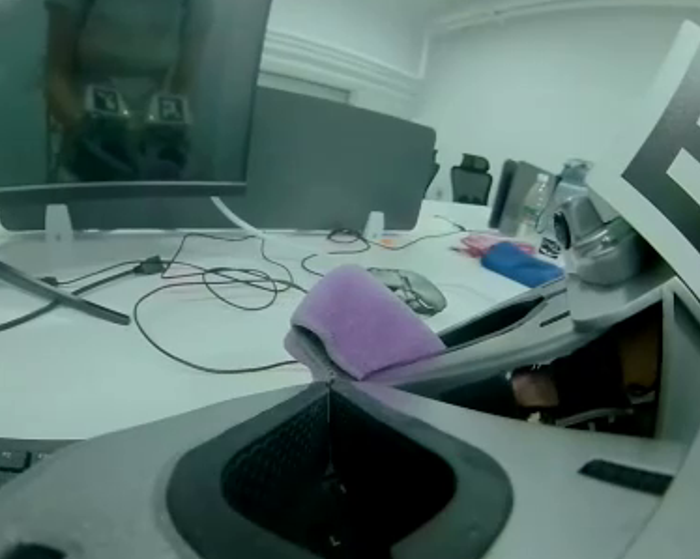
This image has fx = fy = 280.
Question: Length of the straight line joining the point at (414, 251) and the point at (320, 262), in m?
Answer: 0.225

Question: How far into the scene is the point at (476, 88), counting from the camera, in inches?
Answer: 106.1

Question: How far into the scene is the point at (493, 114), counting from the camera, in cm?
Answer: 263.0

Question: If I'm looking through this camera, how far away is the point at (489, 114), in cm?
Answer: 266.9

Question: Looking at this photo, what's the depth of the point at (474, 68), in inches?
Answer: 104.1

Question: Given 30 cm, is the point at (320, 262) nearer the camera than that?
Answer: no

